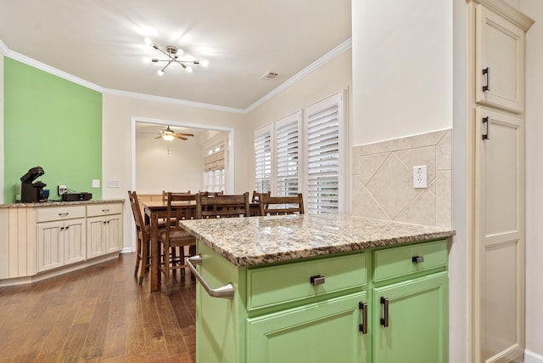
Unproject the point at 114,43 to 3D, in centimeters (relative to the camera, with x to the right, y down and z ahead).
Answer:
(-170, -148, 294)

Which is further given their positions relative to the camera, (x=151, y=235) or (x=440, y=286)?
(x=151, y=235)

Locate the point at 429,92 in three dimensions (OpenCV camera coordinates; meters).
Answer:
(0.78, -0.44, 1.35)

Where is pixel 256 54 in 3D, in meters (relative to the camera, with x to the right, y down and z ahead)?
(-0.17, -1.48, 3.19)

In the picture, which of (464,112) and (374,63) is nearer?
(464,112)

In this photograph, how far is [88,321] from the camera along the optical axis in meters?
2.12

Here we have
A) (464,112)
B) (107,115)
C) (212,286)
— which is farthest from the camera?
(107,115)

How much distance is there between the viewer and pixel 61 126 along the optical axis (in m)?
3.73

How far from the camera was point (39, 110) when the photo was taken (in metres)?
3.46

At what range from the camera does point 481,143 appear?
1235 mm

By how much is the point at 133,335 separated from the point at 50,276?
6.88ft

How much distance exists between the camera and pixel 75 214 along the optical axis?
3.44 meters

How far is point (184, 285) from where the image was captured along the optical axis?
2949mm

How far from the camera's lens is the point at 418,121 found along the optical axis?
140 cm

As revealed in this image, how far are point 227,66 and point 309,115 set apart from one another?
4.00ft

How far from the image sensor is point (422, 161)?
137 centimetres

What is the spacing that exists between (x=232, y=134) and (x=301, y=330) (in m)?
4.76

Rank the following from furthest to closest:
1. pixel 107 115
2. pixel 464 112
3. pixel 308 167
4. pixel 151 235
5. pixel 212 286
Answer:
1. pixel 107 115
2. pixel 308 167
3. pixel 151 235
4. pixel 464 112
5. pixel 212 286

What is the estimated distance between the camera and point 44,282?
304 cm

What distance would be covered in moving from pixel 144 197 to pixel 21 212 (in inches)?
176

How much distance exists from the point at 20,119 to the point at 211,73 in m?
2.35

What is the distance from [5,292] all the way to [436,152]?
395 centimetres
